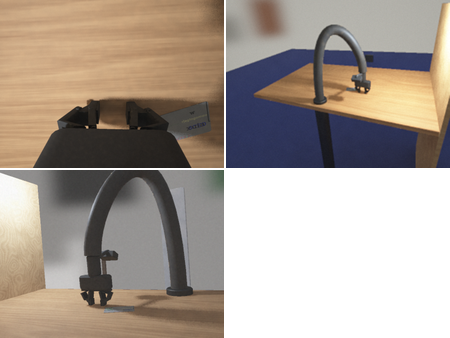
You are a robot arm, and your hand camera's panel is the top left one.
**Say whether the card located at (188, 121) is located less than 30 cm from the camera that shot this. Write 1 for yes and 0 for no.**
1

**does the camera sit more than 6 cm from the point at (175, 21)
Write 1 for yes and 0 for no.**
1

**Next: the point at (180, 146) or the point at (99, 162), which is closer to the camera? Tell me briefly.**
the point at (99, 162)

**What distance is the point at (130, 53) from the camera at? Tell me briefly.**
It's roughly 13.7 cm from the lens.

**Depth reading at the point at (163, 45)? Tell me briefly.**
I'd say 13.3 cm.

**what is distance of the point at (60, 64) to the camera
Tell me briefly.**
Somewhere near 14.1 cm.

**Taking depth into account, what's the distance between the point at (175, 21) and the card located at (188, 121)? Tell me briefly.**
12.9 cm or so.

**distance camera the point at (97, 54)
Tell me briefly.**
I'd estimate 13.7 cm.

